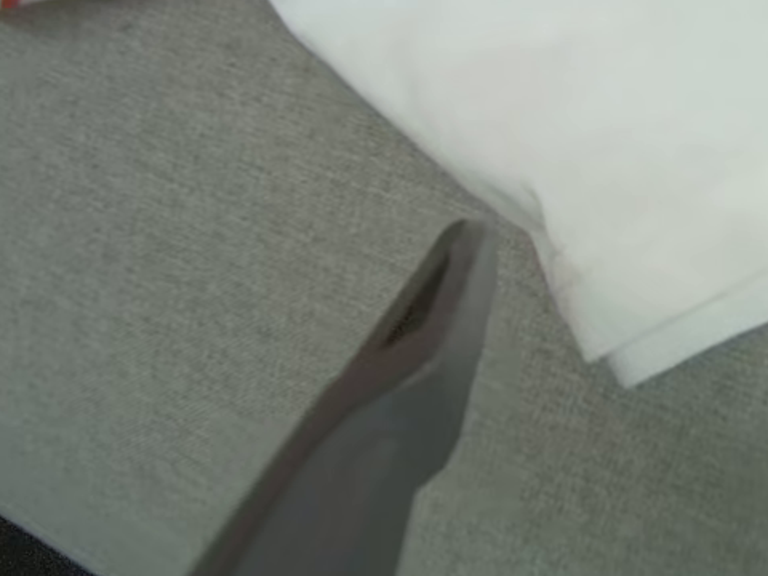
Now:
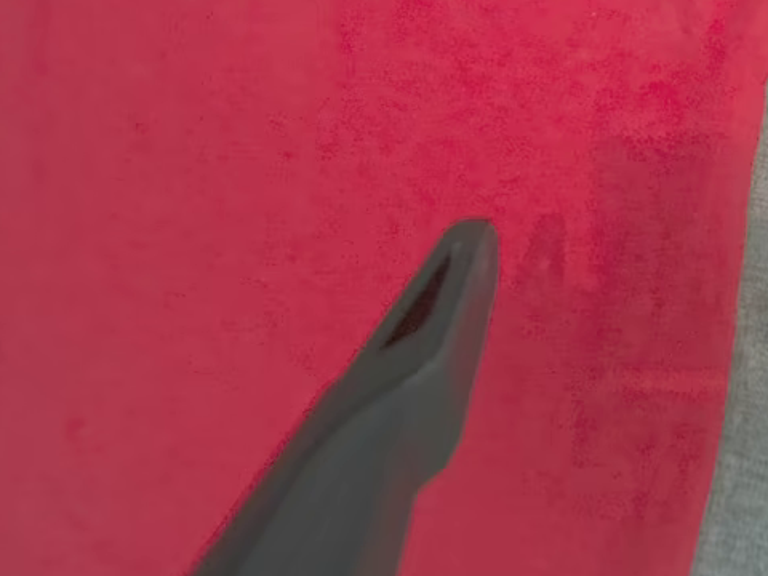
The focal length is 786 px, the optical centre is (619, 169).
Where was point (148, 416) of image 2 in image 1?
out of view
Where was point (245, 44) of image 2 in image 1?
out of view
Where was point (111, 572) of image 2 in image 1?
out of view
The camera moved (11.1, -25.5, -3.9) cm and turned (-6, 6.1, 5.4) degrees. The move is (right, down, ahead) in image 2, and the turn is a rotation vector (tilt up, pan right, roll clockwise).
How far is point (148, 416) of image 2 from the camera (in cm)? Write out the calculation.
Match in image 1: out of view, so can't triangulate
Depth ~ 17.3 cm
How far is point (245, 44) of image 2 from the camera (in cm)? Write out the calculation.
Match in image 1: out of view, so can't triangulate
Depth ~ 19.3 cm
